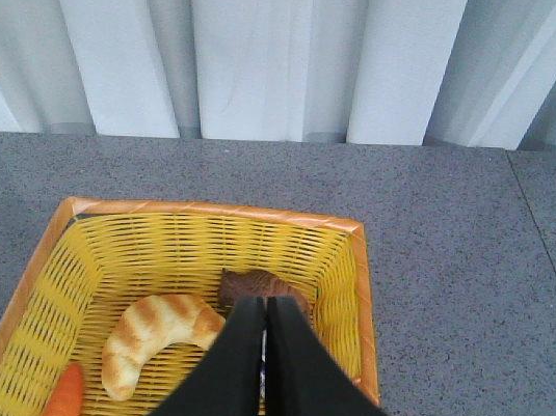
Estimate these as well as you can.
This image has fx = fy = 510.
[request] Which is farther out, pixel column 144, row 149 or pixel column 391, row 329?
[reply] pixel column 144, row 149
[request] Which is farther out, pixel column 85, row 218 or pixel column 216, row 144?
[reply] pixel column 216, row 144
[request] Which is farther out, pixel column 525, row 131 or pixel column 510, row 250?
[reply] pixel column 525, row 131
